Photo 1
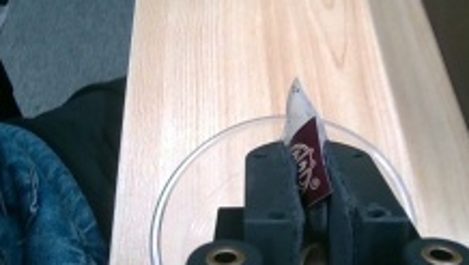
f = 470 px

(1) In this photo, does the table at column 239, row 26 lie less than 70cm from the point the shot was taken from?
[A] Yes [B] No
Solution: [A] Yes
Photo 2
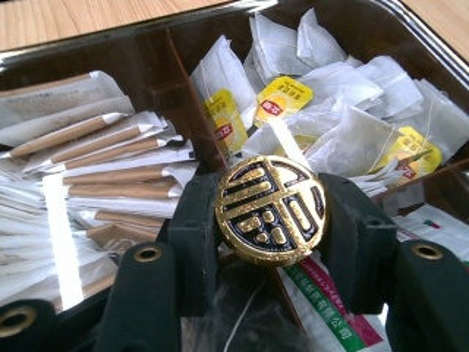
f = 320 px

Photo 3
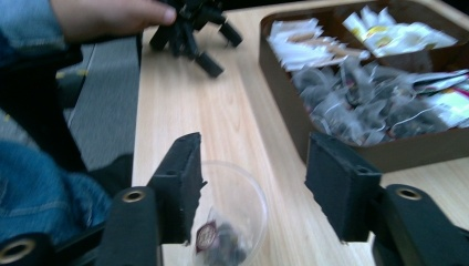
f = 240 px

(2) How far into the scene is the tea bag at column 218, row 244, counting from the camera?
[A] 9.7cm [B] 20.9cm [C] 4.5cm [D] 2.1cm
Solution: [B] 20.9cm
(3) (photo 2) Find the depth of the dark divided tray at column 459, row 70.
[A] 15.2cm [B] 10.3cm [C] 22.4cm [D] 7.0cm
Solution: [A] 15.2cm
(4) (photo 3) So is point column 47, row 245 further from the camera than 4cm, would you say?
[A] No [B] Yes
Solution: [B] Yes
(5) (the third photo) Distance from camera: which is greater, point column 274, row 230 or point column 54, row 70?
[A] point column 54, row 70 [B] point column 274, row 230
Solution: [A] point column 54, row 70
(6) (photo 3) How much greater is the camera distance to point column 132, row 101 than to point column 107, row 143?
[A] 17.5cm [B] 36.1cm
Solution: [A] 17.5cm
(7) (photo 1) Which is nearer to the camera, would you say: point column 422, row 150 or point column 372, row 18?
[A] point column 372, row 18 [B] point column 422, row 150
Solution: [B] point column 422, row 150
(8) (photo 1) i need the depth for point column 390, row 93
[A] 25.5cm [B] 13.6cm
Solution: [A] 25.5cm
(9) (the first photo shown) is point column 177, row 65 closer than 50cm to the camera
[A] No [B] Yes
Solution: [B] Yes
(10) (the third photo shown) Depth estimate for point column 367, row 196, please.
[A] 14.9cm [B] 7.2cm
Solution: [B] 7.2cm
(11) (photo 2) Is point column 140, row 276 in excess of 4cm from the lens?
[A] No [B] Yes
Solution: [B] Yes
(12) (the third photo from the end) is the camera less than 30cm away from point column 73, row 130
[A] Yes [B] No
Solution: [B] No
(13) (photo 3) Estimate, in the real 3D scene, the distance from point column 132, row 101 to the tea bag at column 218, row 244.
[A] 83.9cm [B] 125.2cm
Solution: [B] 125.2cm
